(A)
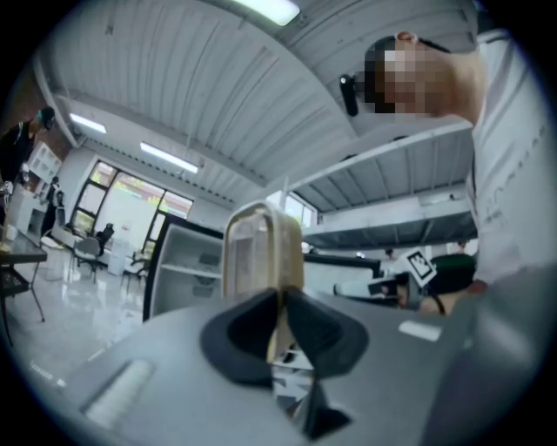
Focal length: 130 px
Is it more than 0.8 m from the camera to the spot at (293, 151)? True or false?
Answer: true
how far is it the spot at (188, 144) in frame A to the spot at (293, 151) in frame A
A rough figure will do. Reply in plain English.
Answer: About 1.7 m.
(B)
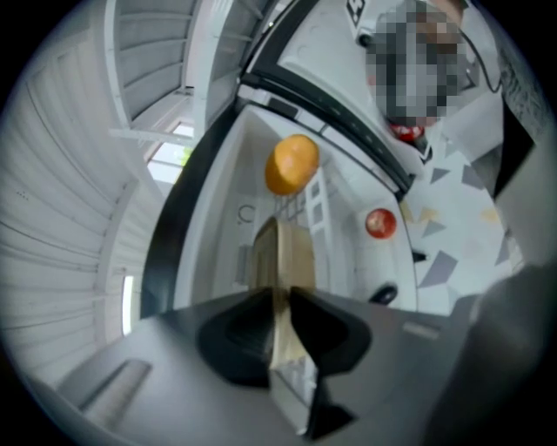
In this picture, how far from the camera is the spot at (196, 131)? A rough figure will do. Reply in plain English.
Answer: That's 0.4 m.
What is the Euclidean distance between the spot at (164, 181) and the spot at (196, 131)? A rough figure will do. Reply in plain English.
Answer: I get 3.4 m.
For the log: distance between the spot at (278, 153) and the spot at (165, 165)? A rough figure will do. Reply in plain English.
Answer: Approximately 4.0 m.
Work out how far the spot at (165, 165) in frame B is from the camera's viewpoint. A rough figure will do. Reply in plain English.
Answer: I'd say 2.5 m.
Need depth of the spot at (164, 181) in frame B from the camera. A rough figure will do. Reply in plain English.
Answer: Around 2.6 m.
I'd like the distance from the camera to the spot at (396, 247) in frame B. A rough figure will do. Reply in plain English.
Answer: Its depth is about 0.3 m.
